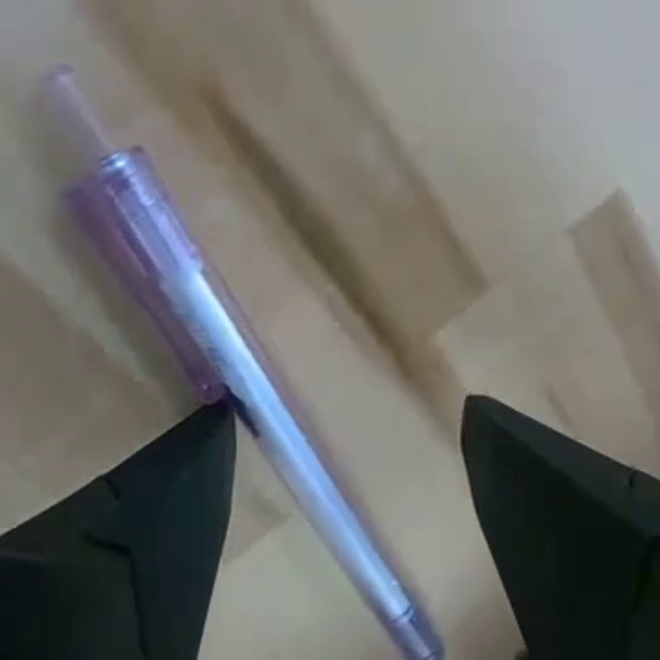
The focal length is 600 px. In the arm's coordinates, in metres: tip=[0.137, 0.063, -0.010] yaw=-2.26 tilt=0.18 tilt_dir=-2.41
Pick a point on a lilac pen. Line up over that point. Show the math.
Lilac pen: pixel (228, 374)
Spot straight below the gripper: (348, 397)
Offset right in the picture ~ -0.024 m
Offset up in the picture ~ 0.009 m
Picture right, in the arm's axes = (cos(yaw), sin(yaw)) = (cos(-2.26), sin(-2.26)) = (-0.636, -0.772)
Picture up, in the arm's axes = (-sin(yaw), cos(yaw)) = (0.772, -0.636)
Move = offset right * picture right + offset up * picture up = -0.024 * (-0.636, -0.772) + 0.009 * (0.772, -0.636) = (0.022, 0.013) m
Goal = tip + move = (0.137, 0.063) + (0.022, 0.013) = (0.159, 0.076) m
Length of the move = sqrt(0.022**2 + 0.013**2) = 0.026 m
Already lined up (within 0.02 m)? 0.026 >= 0.02, so no
